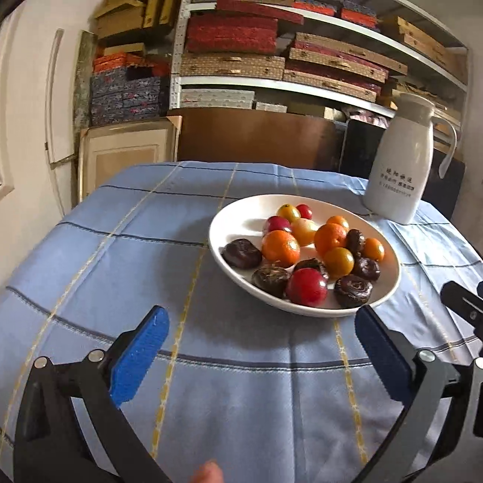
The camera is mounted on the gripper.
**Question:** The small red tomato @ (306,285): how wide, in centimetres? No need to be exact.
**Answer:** About 4 cm across.

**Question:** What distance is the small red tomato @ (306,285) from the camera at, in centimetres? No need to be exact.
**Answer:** It's 20 cm away.

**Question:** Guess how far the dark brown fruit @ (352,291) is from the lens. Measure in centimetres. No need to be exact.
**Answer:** That's 22 cm.

